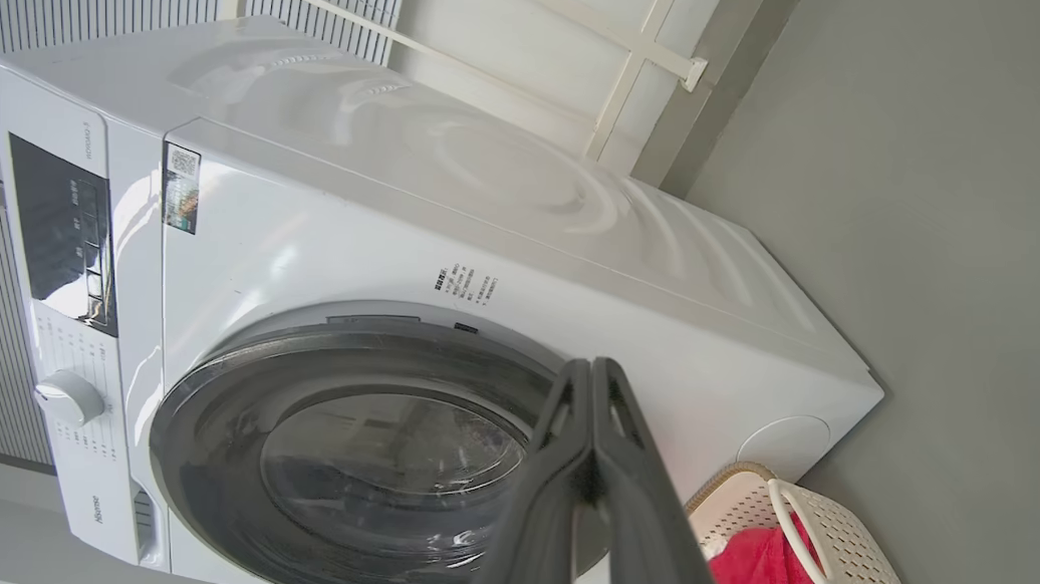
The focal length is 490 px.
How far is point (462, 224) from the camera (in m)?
0.420
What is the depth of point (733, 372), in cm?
48.9
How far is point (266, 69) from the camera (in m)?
0.522
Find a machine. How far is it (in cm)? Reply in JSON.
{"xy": [536, 235], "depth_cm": 46.7}
